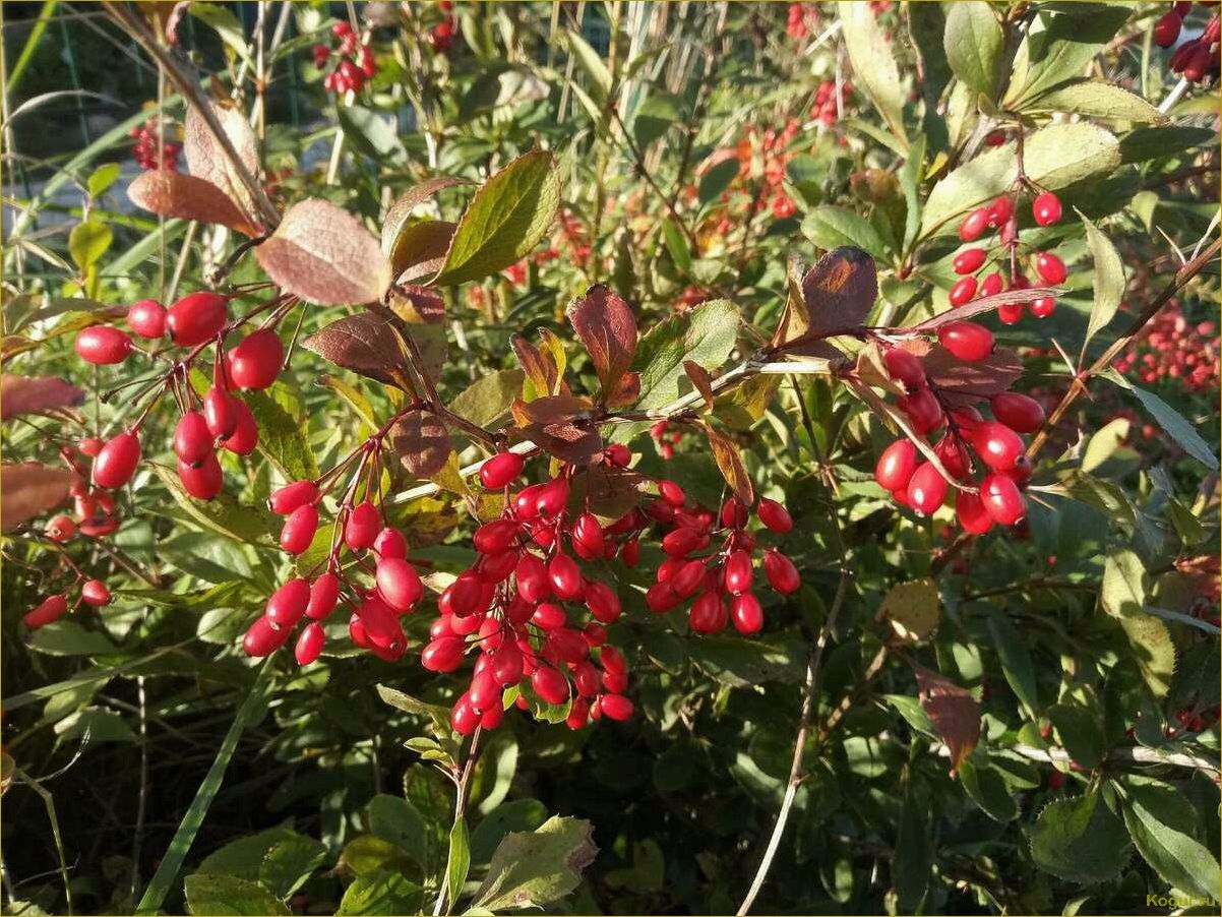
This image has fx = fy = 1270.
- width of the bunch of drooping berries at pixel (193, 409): 1.4 inches
